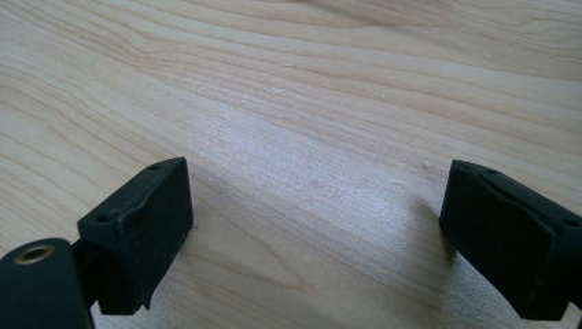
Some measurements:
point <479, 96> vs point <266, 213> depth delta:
0.9 inches.
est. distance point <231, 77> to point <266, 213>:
2.5 inches.
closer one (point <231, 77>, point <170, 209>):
Point <170, 209>.
